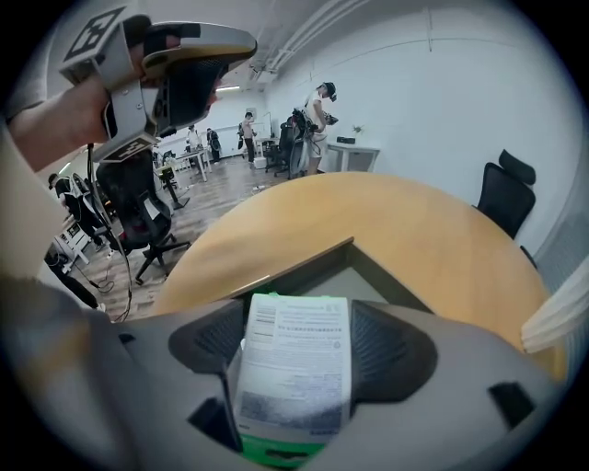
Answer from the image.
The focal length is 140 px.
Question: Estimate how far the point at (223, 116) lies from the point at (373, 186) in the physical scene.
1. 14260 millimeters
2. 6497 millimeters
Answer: 2

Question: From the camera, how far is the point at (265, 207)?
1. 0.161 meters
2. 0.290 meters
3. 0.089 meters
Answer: 2

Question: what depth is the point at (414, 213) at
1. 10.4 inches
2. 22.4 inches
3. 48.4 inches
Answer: 1

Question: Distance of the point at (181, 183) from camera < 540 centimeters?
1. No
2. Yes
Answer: 2

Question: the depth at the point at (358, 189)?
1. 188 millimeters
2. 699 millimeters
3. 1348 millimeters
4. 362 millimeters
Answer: 4

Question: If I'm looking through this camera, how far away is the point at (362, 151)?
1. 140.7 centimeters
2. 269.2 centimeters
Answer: 1

